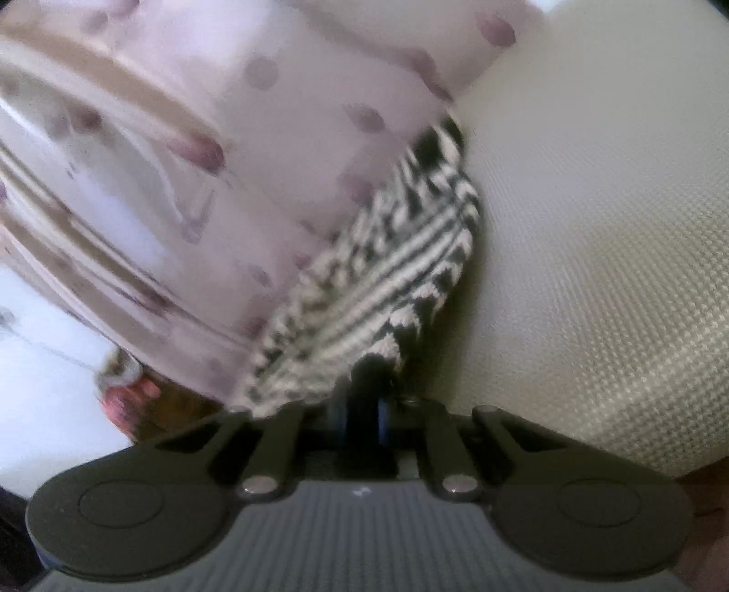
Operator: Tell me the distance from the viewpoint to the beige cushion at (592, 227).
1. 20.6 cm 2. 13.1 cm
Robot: 2.
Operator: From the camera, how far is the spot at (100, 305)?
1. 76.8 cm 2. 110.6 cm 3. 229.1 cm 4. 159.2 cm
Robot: 2.
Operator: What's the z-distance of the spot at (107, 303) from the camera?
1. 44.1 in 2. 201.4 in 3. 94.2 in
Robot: 1.
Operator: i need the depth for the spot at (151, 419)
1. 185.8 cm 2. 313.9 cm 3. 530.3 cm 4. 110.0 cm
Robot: 4.
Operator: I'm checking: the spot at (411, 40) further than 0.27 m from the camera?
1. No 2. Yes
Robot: 2.
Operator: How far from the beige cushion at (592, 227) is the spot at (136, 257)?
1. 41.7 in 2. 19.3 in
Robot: 1.
